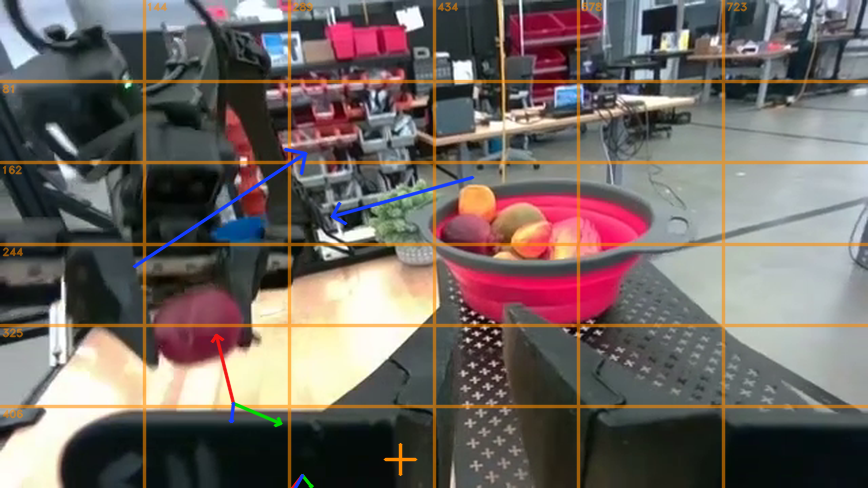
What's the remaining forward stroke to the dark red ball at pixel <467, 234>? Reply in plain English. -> Approximately 25.1cm.
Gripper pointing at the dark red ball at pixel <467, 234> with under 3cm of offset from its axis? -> Nope
